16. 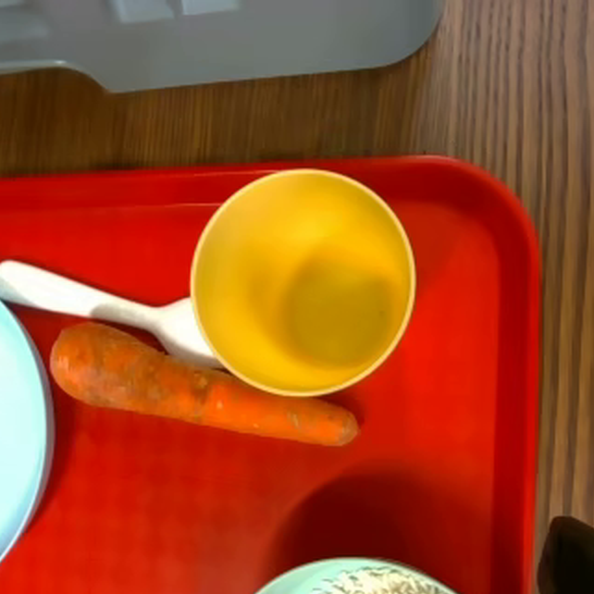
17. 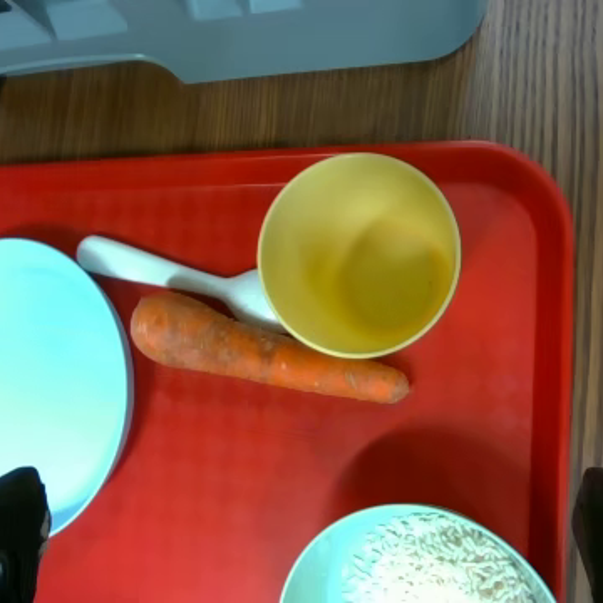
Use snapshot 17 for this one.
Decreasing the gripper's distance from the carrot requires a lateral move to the left.
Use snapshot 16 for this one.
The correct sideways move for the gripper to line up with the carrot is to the left.
